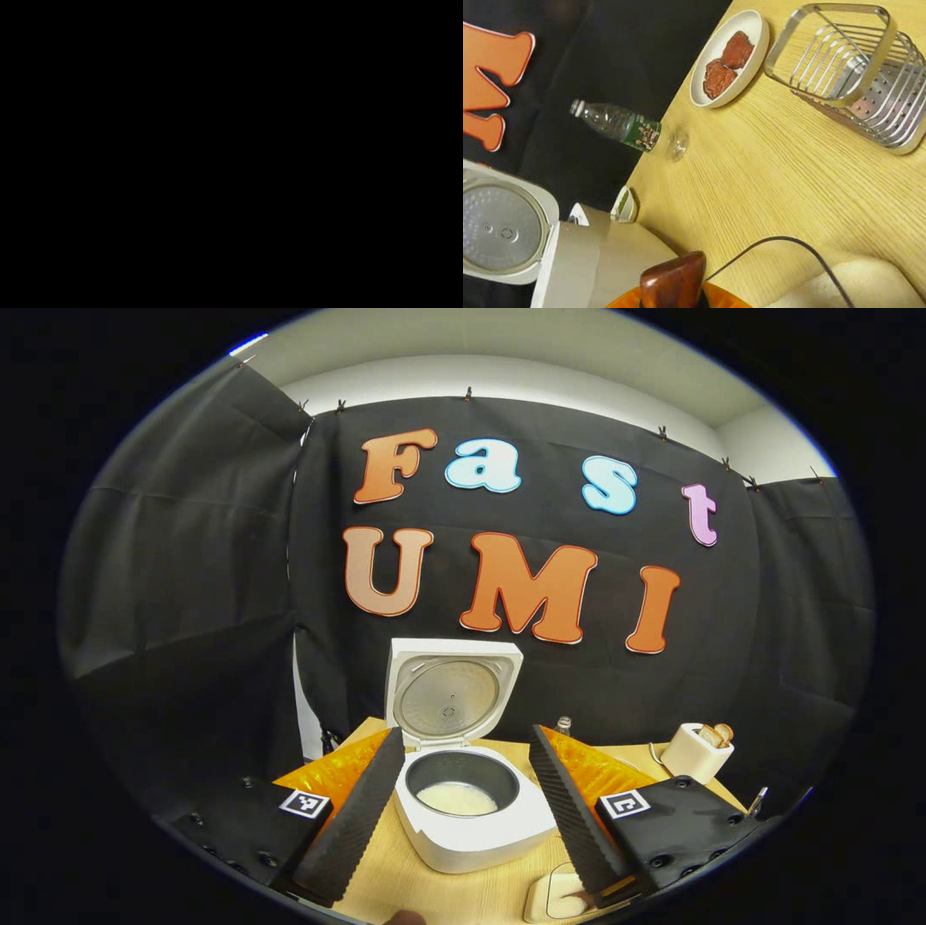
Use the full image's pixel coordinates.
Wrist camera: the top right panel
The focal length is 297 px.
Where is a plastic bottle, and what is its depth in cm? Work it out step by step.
Position in the image: (622, 126)
Edges: (571, 104), (656, 140)
Size in pixels = √((656 - 571)² + (140 - 104)²) = 92 px
Physical size ≈ 15.5 cm
Depth = focal length · physical size / size in pixels = 297 · 15.5 / 92 = 50.0 cm
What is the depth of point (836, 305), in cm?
15.8
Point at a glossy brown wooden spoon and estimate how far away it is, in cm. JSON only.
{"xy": [673, 287], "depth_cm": 10.0}
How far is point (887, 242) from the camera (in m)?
0.160
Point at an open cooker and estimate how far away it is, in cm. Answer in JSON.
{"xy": [581, 276], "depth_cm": 24.2}
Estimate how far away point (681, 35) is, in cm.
63.7
